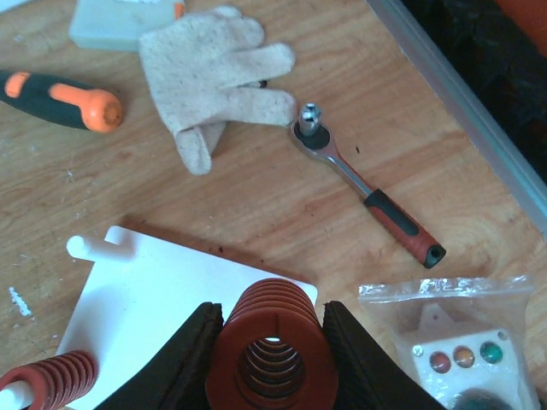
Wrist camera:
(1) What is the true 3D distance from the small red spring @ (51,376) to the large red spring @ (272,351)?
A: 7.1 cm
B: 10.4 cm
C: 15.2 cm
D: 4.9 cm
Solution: C: 15.2 cm
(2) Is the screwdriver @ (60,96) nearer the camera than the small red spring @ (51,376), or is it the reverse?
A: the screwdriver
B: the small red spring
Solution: B: the small red spring
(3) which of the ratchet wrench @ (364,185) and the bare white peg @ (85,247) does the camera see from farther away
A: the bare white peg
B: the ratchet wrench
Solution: B: the ratchet wrench
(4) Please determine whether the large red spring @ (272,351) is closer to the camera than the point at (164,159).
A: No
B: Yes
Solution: B: Yes
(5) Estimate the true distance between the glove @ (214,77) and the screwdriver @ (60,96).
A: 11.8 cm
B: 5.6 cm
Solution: A: 11.8 cm
